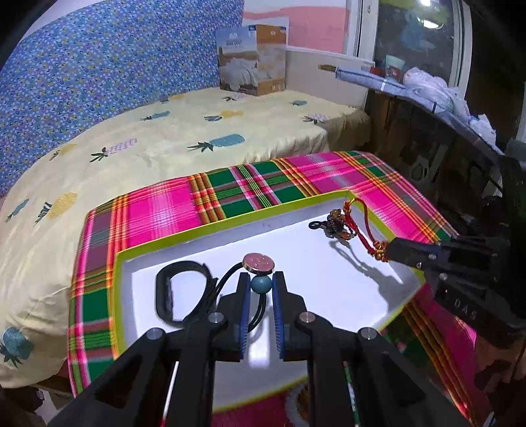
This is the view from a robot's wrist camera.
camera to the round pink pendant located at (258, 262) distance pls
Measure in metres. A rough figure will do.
About 0.13 m from the camera.
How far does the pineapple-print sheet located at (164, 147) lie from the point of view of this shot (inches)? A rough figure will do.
About 22 in from the camera.
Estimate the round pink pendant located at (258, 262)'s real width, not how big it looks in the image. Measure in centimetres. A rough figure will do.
Somewhere near 2 cm.
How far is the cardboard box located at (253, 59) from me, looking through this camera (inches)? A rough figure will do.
Roughly 36 in from the viewpoint.
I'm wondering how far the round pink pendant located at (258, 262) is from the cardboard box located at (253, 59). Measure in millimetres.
approx 1310 mm
